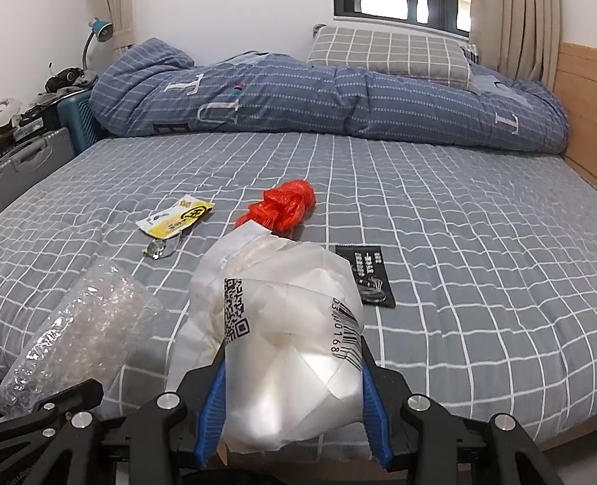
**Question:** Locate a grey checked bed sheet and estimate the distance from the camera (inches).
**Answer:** (483,256), 15 inches

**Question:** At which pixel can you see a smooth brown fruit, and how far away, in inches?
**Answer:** The camera can't see the smooth brown fruit from here.

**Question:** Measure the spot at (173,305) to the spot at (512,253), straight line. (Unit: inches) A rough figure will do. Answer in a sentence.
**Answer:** The spot at (173,305) and the spot at (512,253) sit about 19 inches from each other.

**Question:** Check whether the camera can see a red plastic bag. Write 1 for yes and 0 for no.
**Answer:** 1

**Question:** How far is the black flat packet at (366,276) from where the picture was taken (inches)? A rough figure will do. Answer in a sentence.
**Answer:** The distance between the lens and the black flat packet at (366,276) is 13 inches.

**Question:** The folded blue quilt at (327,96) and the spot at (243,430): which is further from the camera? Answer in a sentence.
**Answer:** Between the spot at (243,430) and the folded blue quilt at (327,96), the one that lies farther from the camera is the folded blue quilt at (327,96).

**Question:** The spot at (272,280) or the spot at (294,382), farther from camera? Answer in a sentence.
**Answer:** Between the spot at (294,382) and the spot at (272,280), the one that lies farther from the camera is the spot at (272,280).

